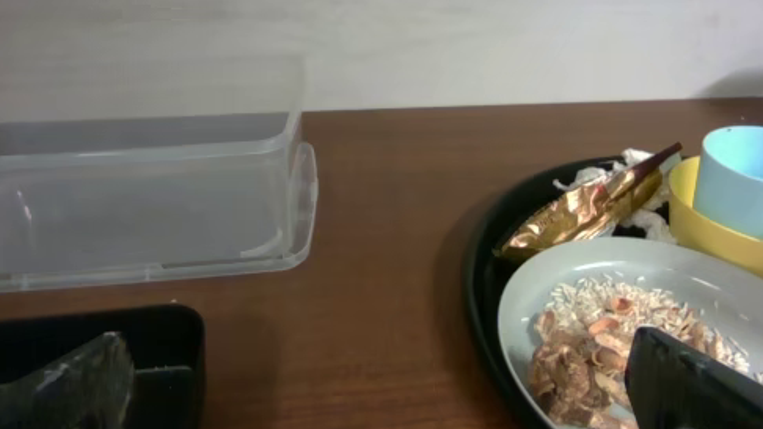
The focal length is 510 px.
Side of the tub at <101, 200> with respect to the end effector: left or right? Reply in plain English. To line up with the tub at <101, 200>, the gripper must shift left.
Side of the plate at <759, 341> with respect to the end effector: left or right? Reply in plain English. To line up with the plate at <759, 341>, the gripper must shift right.
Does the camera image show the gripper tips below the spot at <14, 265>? Yes.
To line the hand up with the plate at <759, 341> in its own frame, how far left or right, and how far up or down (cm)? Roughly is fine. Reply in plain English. In the tool frame, pointing the fingers straight at the plate at <759, 341> calls for a shift of 23 centimetres to the right and 15 centimetres down.
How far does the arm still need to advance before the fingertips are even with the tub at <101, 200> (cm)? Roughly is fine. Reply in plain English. Only counting the approach direction, the tub at <101, 200> is forward of the fingertip plane by 25 centimetres.
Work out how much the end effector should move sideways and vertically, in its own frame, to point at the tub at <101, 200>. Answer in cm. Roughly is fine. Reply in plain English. In the gripper frame, pointing the fingers straight at the tub at <101, 200> calls for a shift of 21 centimetres to the left and 10 centimetres down.
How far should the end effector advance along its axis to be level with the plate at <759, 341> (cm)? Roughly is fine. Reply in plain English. The gripper's remaining advance to be level with the plate at <759, 341> is 16 centimetres.
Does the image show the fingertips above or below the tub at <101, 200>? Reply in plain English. The fingertips appear below the tub at <101, 200> in the image.
